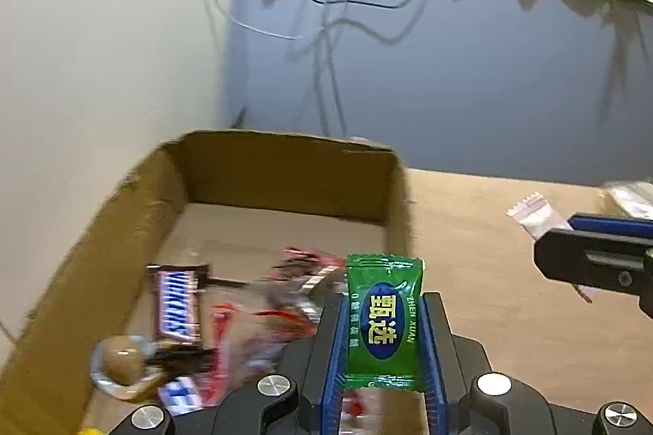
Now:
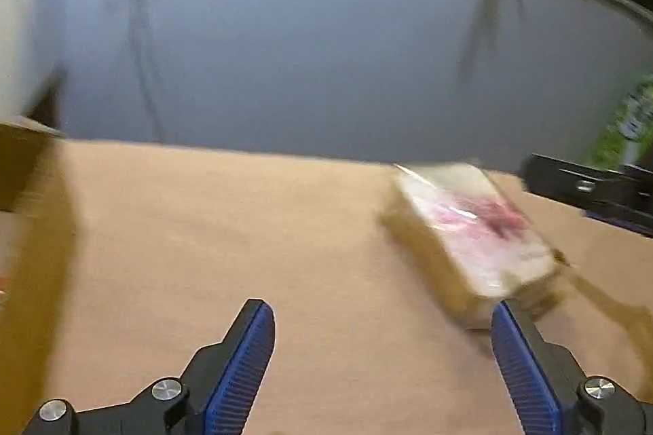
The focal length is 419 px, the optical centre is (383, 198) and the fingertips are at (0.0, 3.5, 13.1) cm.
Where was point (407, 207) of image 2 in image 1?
[619, 209]
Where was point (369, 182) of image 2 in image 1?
[582, 196]
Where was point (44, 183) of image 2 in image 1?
[402, 177]
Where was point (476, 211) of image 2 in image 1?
out of view
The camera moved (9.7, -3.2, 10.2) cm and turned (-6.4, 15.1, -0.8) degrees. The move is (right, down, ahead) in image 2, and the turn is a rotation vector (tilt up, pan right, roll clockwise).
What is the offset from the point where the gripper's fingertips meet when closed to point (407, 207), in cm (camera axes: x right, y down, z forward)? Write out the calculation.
Match in image 1: (619, 209)
Lens distortion: too large to triangulate
Depth by eye ≈ 25.4 cm
Right of the camera = (x − centre x) × depth ÷ focal length = (407 − 383) × 25.4 ÷ 419 = 1.5 cm
Down from the camera = (y − centre y) × depth ÷ focal length = (207 − 198) × 25.4 ÷ 419 = 0.5 cm
Offset = (right, down, depth) − fingertips = (1.5, 0.5, 25.4) − (0.0, 3.5, 13.1) = (1.5, -3.0, 12.3) cm
Would the fingertips close on that exact spot? no
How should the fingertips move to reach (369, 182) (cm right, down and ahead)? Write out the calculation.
Match in image 1: (582, 196)
Lens distortion: too large to triangulate
Depth by eye ≈ 30.6 cm
Right of the camera = (x − centre x) × depth ÷ focal length = (369 − 383) × 30.6 ÷ 419 = -1.0 cm
Down from the camera = (y − centre y) × depth ÷ focal length = (182 − 198) × 30.6 ÷ 419 = -1.2 cm
Offset = (right, down, depth) − fingertips = (-1.0, -1.2, 30.6) − (0.0, 3.5, 13.1) = (-1.0, -4.7, 17.5) cm
Would the fingertips close on that exact spot? no
